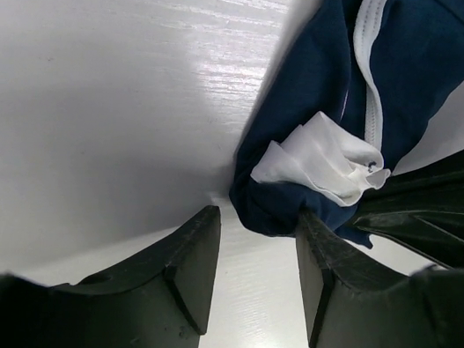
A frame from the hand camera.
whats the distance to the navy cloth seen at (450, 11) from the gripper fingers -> 113 millimetres
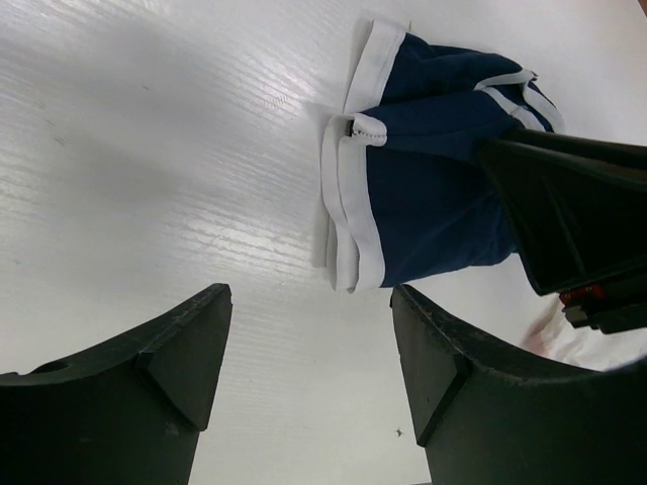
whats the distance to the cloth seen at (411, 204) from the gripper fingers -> 109 millimetres
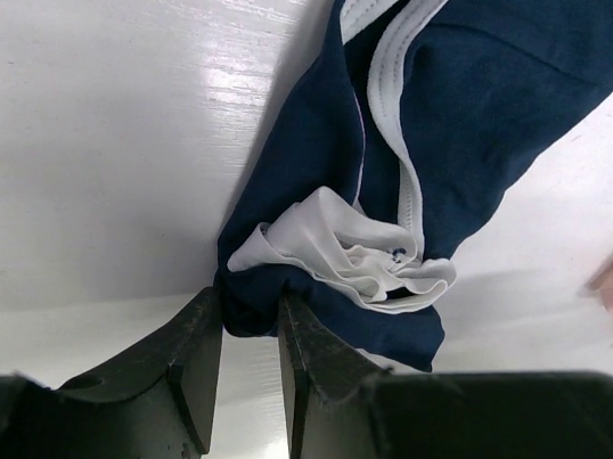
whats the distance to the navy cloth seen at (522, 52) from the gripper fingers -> 106 millimetres
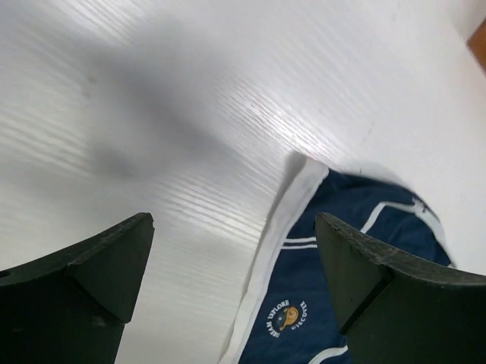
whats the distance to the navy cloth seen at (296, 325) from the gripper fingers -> 166 millimetres
